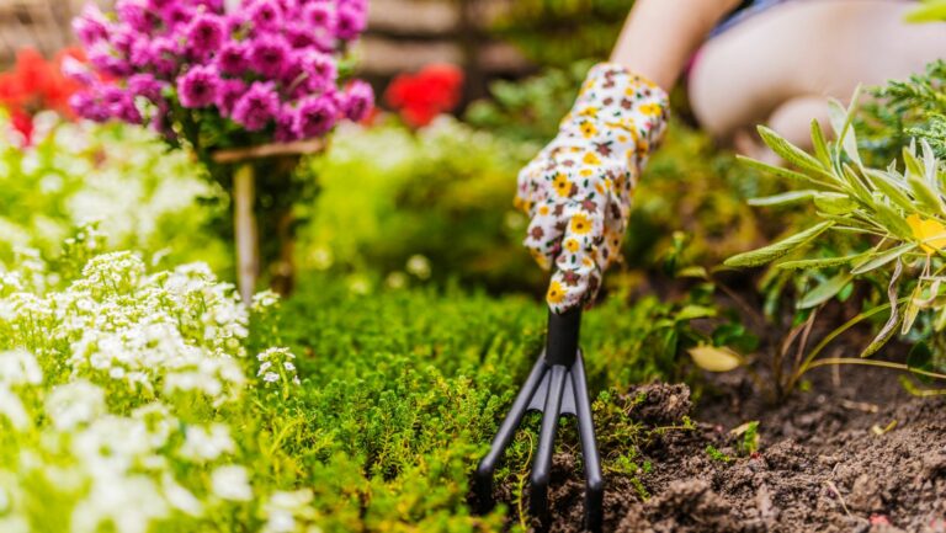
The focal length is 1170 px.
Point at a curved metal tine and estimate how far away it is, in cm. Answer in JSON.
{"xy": [547, 443], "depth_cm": 73.0}
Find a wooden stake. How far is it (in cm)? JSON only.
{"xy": [245, 233], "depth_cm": 99.5}
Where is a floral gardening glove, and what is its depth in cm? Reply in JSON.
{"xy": [590, 181], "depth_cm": 79.5}
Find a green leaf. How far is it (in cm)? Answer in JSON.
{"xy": [777, 248], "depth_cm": 76.3}
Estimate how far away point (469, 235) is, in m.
1.40
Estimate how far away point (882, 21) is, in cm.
100.9
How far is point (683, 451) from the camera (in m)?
0.80
